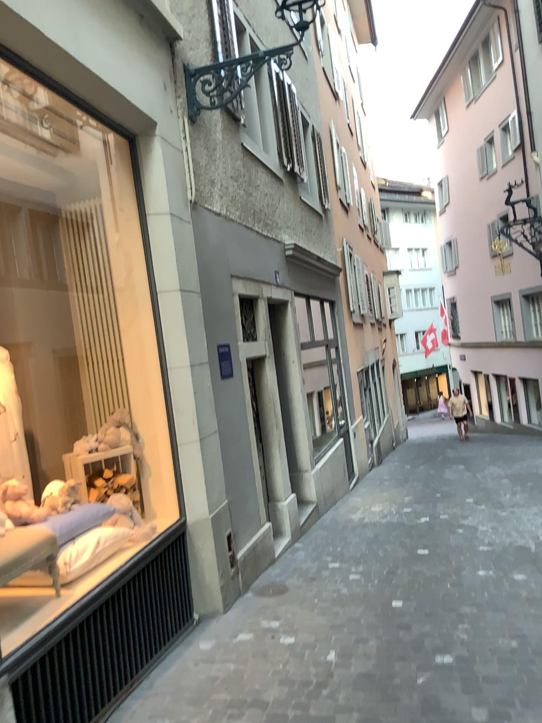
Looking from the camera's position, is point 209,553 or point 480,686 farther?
point 209,553

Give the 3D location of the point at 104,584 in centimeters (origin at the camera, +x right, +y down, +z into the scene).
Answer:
(-85, 114, 304)

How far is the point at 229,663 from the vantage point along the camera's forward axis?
3340 millimetres

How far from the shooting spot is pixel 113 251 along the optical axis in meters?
4.23

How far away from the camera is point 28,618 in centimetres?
250

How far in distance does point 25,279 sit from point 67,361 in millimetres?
714

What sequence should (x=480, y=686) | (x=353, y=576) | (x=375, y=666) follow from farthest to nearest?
(x=353, y=576), (x=375, y=666), (x=480, y=686)

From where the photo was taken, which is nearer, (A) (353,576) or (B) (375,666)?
(B) (375,666)

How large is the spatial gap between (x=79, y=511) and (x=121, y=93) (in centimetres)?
249

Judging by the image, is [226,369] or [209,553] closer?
[209,553]

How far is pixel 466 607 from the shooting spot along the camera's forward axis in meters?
3.87

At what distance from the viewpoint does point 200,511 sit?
13.7 feet

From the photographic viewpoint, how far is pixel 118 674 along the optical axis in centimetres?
315

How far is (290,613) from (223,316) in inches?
88.7

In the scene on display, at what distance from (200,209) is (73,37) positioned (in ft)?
5.59

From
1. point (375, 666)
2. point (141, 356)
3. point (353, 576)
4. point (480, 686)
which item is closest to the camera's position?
point (480, 686)

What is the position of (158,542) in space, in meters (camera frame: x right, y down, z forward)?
(-0.70, 1.12, 3.67)

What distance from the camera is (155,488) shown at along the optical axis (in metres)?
4.16

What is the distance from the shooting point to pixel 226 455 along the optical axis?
15.9 feet

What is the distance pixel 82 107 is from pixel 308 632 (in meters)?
3.43

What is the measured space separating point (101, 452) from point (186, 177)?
83.8 inches

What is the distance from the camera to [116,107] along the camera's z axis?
3.67m

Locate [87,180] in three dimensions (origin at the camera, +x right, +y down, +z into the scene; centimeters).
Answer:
(-137, -133, 447)
